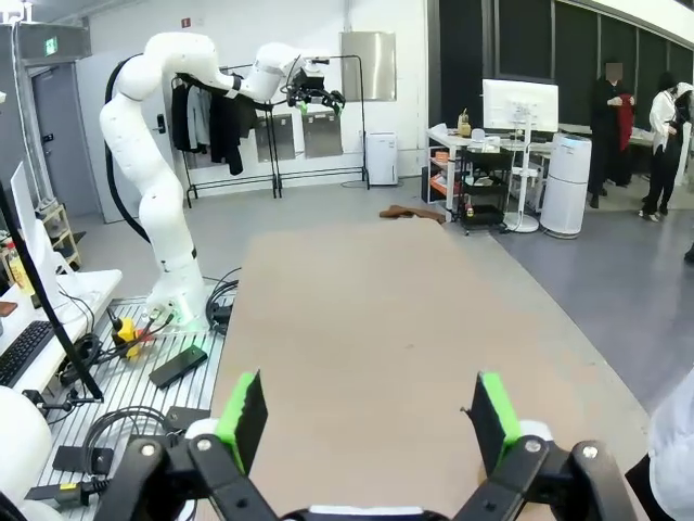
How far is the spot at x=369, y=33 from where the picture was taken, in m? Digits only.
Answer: 3.784
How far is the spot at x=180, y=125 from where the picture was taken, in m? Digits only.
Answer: 3.624
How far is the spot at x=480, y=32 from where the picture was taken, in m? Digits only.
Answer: 3.924
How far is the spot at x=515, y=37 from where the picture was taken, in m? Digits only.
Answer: 3.929
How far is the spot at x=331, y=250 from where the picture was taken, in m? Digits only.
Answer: 1.062
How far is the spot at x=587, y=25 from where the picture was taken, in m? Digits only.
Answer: 3.841
